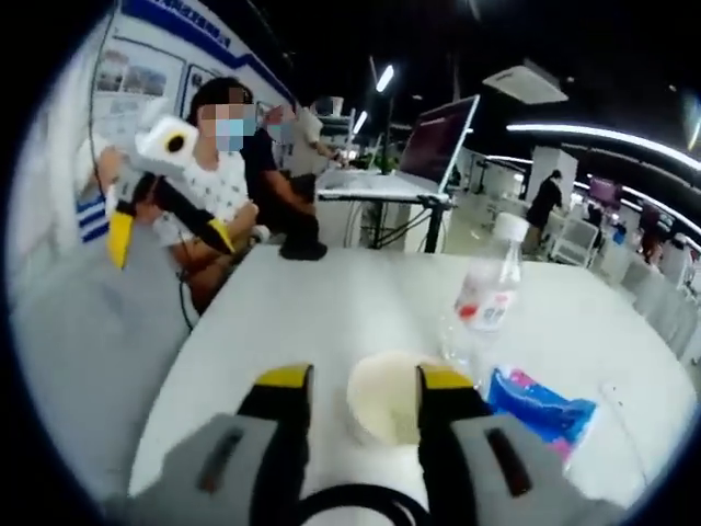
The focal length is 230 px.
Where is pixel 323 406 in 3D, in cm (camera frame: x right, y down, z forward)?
(-3.5, 13.1, 18.4)

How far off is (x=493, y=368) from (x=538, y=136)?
616.1 cm

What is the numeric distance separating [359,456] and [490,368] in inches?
7.33

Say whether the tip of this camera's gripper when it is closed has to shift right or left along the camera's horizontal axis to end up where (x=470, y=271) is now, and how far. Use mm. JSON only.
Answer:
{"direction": "right", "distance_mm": 98}

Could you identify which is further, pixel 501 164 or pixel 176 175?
pixel 501 164

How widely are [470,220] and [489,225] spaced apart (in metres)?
0.446

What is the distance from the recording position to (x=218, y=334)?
241 mm

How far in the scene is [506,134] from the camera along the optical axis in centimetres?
411.3

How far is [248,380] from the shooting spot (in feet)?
0.635

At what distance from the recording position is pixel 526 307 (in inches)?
14.07

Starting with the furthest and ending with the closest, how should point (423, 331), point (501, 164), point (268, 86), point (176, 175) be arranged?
point (501, 164), point (268, 86), point (423, 331), point (176, 175)

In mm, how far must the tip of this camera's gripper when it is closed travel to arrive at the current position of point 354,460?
103

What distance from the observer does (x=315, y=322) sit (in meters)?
0.291

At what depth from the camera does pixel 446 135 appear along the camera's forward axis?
16.98 inches

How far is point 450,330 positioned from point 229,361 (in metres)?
0.287

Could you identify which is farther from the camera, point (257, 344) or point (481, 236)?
point (481, 236)

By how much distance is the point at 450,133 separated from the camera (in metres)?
0.411

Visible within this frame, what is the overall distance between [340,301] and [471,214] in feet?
16.718

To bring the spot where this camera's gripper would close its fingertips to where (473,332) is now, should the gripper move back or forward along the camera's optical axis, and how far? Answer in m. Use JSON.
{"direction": "forward", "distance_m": 0.078}

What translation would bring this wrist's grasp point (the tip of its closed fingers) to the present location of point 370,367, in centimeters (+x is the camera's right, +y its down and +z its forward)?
(-0.5, 1.2, 1.5)

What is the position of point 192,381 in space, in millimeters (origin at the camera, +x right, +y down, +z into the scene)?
(-179, 123, 170)

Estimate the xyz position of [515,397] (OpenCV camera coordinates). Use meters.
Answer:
(0.146, 0.124, 0.154)

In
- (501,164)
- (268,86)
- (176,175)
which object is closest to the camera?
(176,175)

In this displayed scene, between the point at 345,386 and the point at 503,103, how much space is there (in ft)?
16.771

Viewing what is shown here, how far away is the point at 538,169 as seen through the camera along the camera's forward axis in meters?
3.737

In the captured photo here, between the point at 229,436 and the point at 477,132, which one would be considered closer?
the point at 229,436

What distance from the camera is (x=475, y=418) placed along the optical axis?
0.060 m
